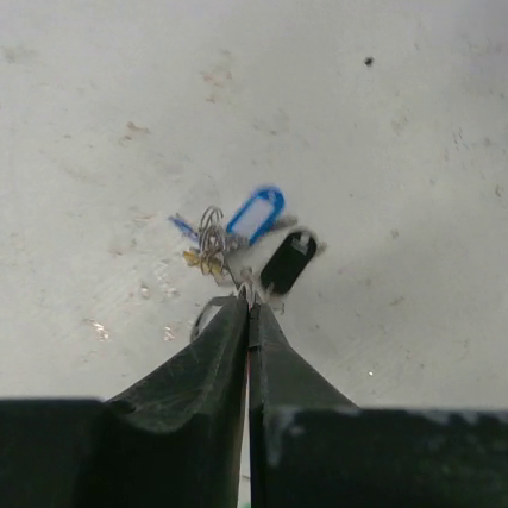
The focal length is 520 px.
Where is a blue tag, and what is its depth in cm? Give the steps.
Location: (254, 219)
Opposite edges: (240, 235), (279, 189)
Size in pixels = sqrt((279 - 240)**2 + (235 - 189)**2) = 60 px
Physical size ~ 4.1 cm
Distance = focal length * physical size / size in pixels = 520 * 4.1 / 60 = 35.5 cm
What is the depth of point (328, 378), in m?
0.340
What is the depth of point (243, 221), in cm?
34.4
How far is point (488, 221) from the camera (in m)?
0.348
